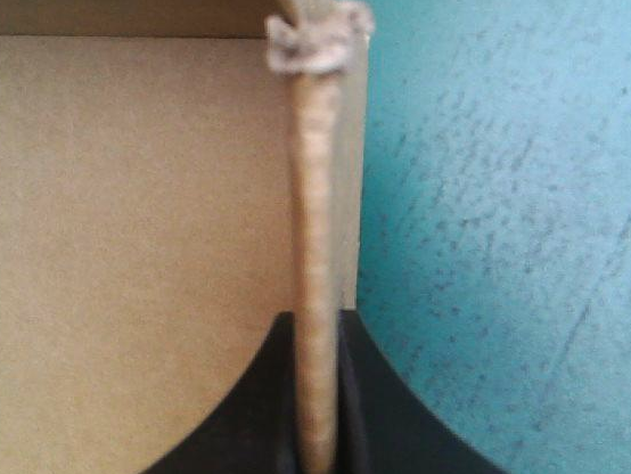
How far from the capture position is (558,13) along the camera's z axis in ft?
0.762

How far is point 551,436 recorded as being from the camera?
22.6 cm

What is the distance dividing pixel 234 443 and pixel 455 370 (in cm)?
17.6

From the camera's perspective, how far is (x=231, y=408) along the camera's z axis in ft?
0.273

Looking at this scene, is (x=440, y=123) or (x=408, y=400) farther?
(x=440, y=123)

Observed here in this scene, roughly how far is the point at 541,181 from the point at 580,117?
0.099ft

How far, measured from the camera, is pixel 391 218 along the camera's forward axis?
24.3 centimetres

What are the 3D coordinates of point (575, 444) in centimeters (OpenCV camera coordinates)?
(10.0, 8.0, 22.4)

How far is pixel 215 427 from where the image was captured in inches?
3.09

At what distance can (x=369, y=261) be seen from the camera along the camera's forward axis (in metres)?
0.244

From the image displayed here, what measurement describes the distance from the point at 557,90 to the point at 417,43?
6.1 cm

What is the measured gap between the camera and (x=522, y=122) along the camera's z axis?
0.234 m

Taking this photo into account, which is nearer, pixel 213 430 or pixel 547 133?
pixel 213 430

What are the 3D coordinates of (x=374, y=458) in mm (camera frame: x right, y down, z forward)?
(7, 27, 70)

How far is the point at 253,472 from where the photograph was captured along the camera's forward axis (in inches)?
2.63

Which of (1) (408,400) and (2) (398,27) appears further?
(2) (398,27)

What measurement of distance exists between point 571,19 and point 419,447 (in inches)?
8.53

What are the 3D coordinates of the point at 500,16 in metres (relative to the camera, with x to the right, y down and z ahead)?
(0.079, -0.094, 0.237)

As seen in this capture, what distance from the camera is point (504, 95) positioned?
0.236 m

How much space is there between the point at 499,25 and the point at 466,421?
0.540ft

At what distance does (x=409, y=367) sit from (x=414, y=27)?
0.480 feet
